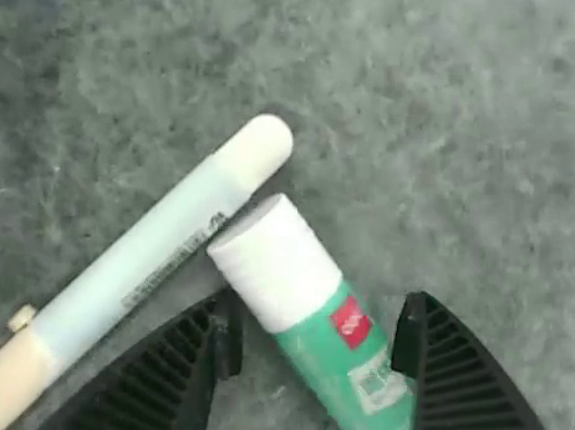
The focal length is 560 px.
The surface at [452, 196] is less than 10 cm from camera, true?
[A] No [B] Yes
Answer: A
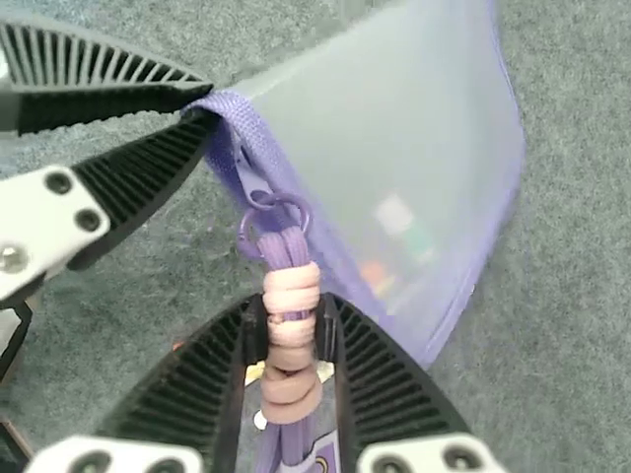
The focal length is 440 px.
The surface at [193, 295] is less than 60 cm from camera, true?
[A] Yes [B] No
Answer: A
